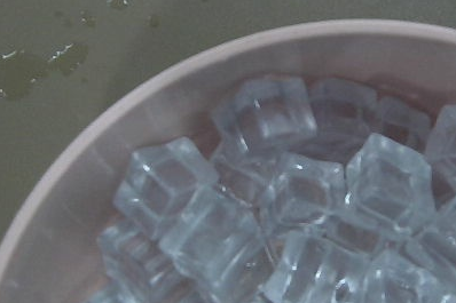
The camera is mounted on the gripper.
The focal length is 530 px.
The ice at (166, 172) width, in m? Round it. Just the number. 0.03
